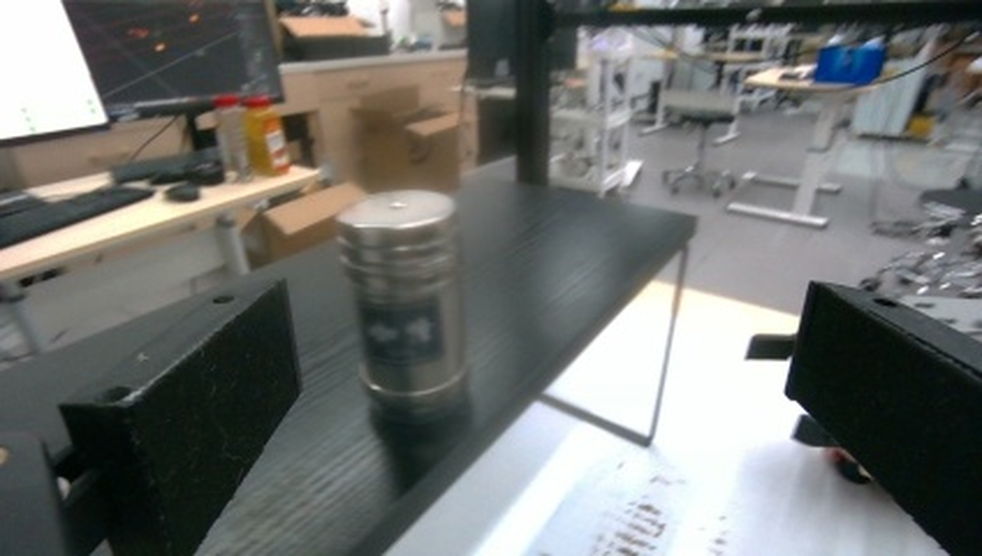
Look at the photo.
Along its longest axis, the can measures 80mm.
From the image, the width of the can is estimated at 35mm.
